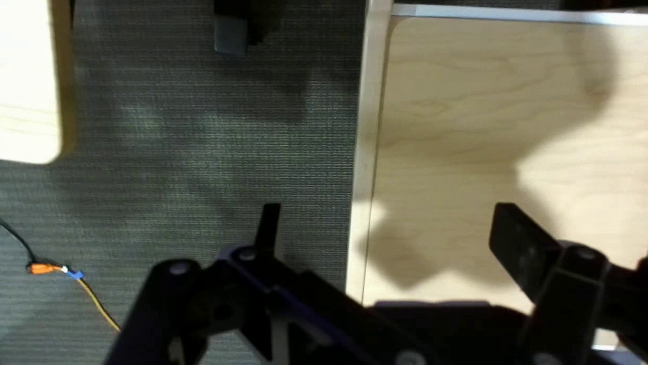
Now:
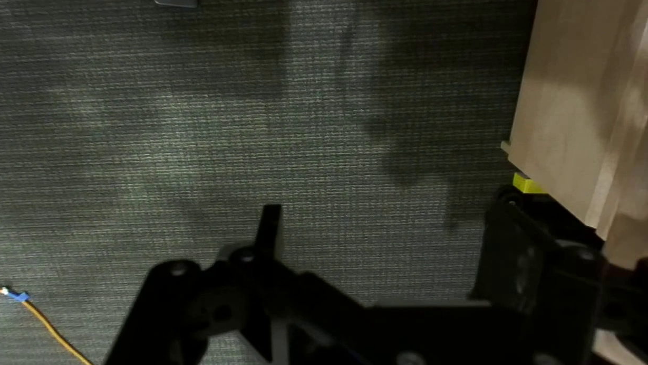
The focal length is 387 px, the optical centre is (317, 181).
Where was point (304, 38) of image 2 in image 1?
[321, 78]
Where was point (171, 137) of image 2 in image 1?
[213, 148]
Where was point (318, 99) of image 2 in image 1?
[329, 124]
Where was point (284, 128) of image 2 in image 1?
[302, 145]
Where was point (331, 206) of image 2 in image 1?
[336, 208]
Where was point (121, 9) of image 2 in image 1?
[185, 51]
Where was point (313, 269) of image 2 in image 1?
[318, 260]
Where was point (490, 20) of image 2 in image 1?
hidden
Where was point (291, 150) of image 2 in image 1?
[306, 162]
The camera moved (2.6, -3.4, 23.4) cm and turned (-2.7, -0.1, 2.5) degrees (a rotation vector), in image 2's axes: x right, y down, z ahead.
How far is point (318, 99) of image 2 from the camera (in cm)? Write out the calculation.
Same point in image 1: (329, 124)
Lens distortion: small
Without the rotation = (329, 124) rotated by (2.7, 0.1, -2.5) degrees = (327, 105)
Shift in x = 327 - 318 = 9 px, too small to triangulate
Estimated depth ≈ 81.1 cm
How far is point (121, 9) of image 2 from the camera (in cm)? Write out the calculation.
Same point in image 1: (185, 51)
Lens distortion: small
Without the rotation = (185, 51) rotated by (2.7, 0.1, -2.5) degrees = (178, 36)
Shift in x = 178 - 121 = 57 px
Pixels from centre = 178 - 317 = -139 px
Depth = (focal length × move right - pixels from centre × move ahead) / shift = (387 × 2.6 - (-139) × 23.4) / 57 = (1006.2 - (-3252.6)) / 57 = 4258.8 / 57 = 74.7 cm
